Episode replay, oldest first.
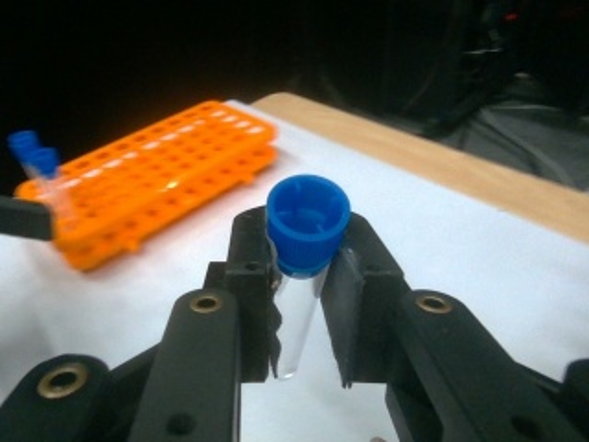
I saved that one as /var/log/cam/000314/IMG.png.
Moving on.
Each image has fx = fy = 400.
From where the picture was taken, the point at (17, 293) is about 32.5 cm away.
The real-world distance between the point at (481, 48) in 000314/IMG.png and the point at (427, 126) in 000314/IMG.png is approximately 35.2 cm.
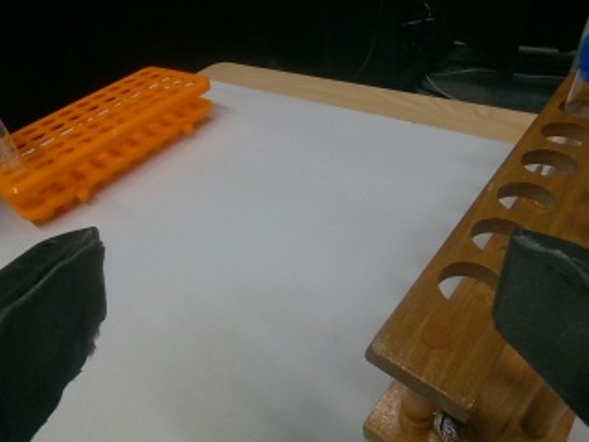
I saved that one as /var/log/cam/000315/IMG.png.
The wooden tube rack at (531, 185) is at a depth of 19.2 cm.
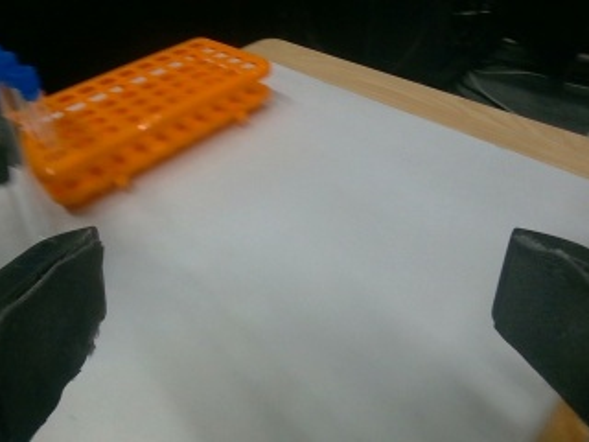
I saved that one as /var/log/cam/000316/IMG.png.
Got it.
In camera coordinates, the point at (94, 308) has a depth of 7.7 cm.
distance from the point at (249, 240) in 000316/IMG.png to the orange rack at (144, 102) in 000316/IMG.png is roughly 17.5 cm
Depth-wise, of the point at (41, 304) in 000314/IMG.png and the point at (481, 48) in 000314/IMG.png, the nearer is the point at (41, 304) in 000314/IMG.png.
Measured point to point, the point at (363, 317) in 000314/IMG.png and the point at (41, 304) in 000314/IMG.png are 33.1 cm apart.
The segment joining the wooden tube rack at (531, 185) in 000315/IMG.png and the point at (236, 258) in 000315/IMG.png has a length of 18.8 cm.
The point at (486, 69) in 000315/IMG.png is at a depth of 183.8 cm.
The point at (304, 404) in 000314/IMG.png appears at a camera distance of 24.7 cm.
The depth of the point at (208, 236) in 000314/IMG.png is 36.8 cm.
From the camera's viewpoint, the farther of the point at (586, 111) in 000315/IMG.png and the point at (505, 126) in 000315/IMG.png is the point at (505, 126) in 000315/IMG.png.
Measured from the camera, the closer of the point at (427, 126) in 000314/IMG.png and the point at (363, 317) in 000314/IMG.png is the point at (363, 317) in 000314/IMG.png.
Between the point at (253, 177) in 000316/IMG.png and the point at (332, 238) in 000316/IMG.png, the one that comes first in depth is the point at (332, 238) in 000316/IMG.png.
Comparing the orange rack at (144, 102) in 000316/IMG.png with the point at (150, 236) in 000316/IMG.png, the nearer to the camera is the point at (150, 236) in 000316/IMG.png.
